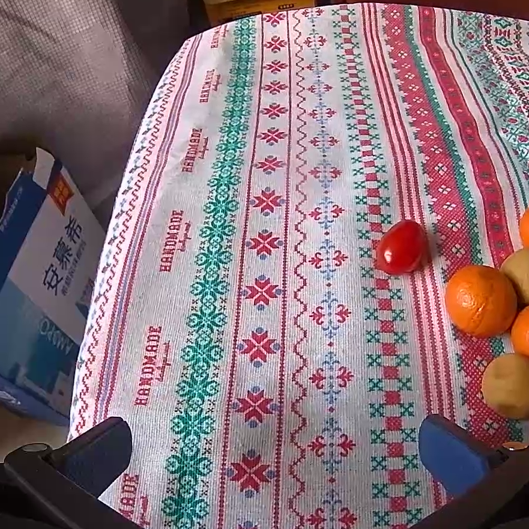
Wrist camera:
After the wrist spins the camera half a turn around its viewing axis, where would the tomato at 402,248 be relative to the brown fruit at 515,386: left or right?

right

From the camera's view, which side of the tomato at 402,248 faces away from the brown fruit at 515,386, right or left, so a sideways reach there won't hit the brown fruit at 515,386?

left

